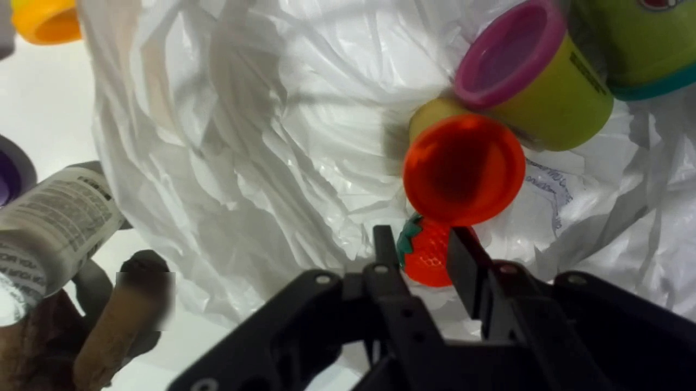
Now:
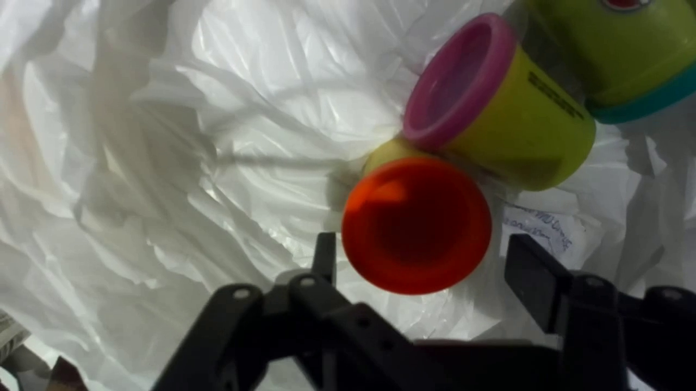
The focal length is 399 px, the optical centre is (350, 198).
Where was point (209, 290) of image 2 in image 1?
[276, 219]
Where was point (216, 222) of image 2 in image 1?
[280, 158]
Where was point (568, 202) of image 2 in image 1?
[576, 164]
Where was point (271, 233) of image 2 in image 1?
[322, 171]
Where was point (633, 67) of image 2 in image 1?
[653, 56]
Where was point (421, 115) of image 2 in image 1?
[471, 79]
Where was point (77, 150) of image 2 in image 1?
[192, 85]
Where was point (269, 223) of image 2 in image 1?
[323, 162]
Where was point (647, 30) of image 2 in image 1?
[670, 27]
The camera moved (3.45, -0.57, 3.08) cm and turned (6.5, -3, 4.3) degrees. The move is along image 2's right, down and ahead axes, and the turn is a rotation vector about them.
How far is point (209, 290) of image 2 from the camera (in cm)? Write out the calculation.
Match in image 1: (276, 219)
Lens distortion: small
Without the rotation = (276, 219) rotated by (-6.5, 3, -4.3) degrees = (300, 269)
Shift in x = 300 - 209 = 91 px
Pixels from centre = 300 - 350 = -50 px
Depth = (focal length × move right - pixels from centre × move ahead) / shift = (399 × 3.45 - (-50) × 3.08) / 91 = (1376.55 - (-154)) / 91 = 1530.55 / 91 = 16.8 cm
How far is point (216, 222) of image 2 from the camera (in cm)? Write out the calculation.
Match in image 1: (280, 158)
Lens distortion: small
Without the rotation = (280, 158) rotated by (-6.5, 3, -4.3) degrees = (301, 208)
Shift in x = 301 - 216 = 85 px
Pixels from centre = 301 - 350 = -49 px
Depth = (focal length × move right - pixels from centre × move ahead) / shift = (399 × 3.45 - (-49) × 3.08) / 85 = (1376.55 - (-150.92)) / 85 = 1527.47 / 85 = 18.0 cm
